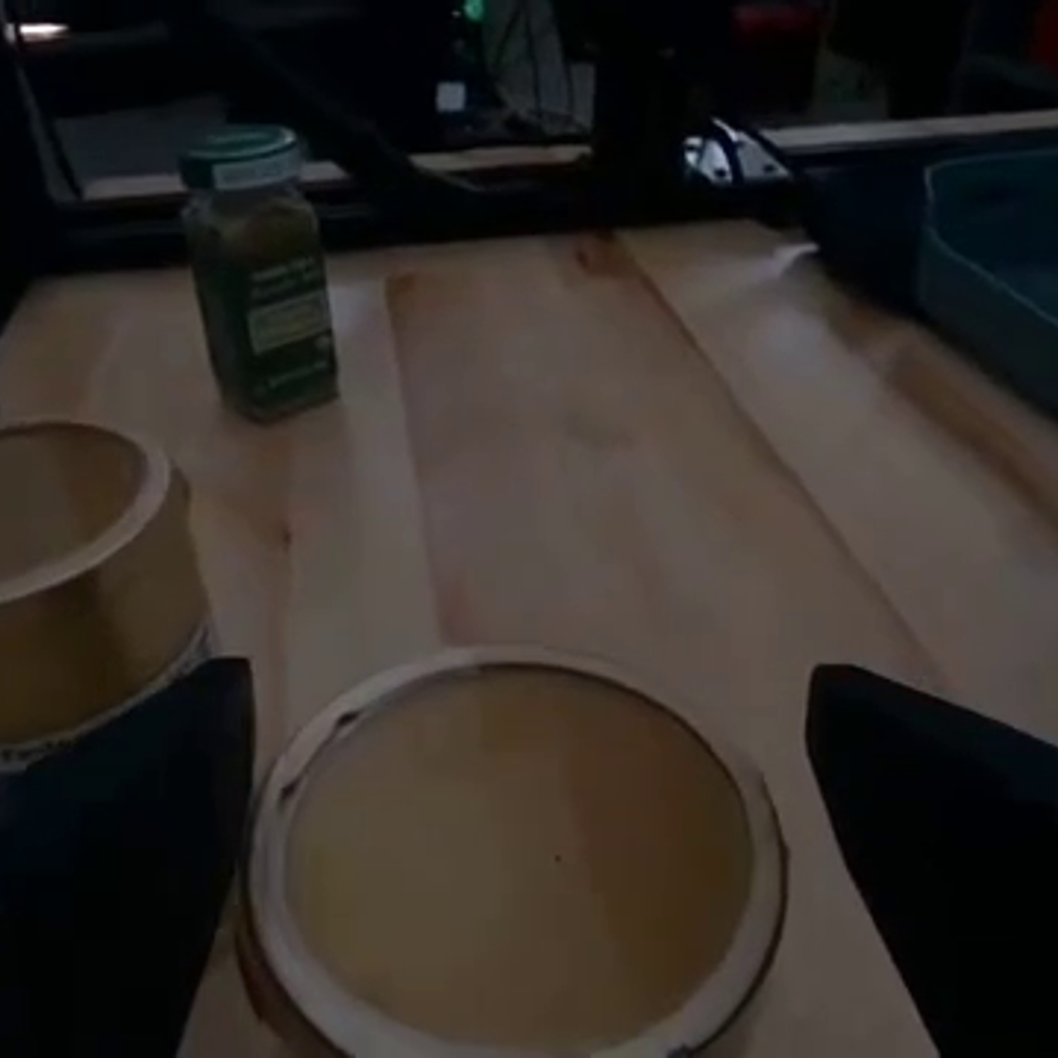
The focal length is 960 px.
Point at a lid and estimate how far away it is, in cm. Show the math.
Pixel: (251, 157)
Edges: (180, 158), (304, 158)
Size in the image = 304 - 180 = 124 px
Physical size ≈ 4.4 cm
Depth = focal length × physical size / size in the image = 960 × 4.4 / 124 = 34.1 cm
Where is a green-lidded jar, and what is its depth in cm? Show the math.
Pixel: (251, 221)
Edges: (233, 127), (285, 413)
Size in the image = √((285 - 233)² + (413 - 127)²) = 291 px
Physical size ≈ 10.9 cm
Depth = focal length × physical size / size in the image = 960 × 10.9 / 291 = 36.0 cm
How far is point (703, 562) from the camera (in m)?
0.314
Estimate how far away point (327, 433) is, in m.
0.389
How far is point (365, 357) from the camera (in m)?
0.442
